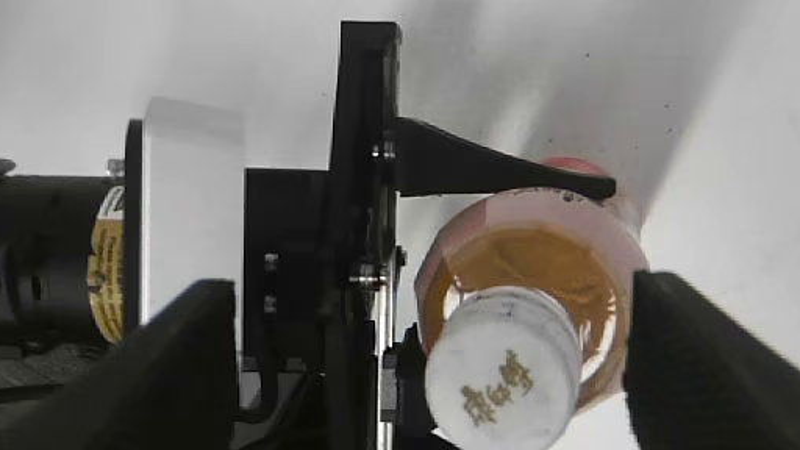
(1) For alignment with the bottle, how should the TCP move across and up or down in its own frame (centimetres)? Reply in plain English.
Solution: For the TCP to aim directly at the bottle, the required in-plane correction is 1.9 centimetres right and 1.3 centimetres down.
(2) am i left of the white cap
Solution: Yes.
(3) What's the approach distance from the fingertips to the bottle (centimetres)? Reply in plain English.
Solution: Counting only the direction the gripper points, the bottle is ahead of the jaw tips by 1.0 centimetres.
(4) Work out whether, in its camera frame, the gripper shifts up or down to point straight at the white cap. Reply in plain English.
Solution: To face the white cap head-on, the arm should shift in its camera frame down.
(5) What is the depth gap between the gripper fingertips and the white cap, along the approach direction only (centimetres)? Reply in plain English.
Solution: For the fingertips to be even with the white cap, the arm must advance 0.9 centimetres.
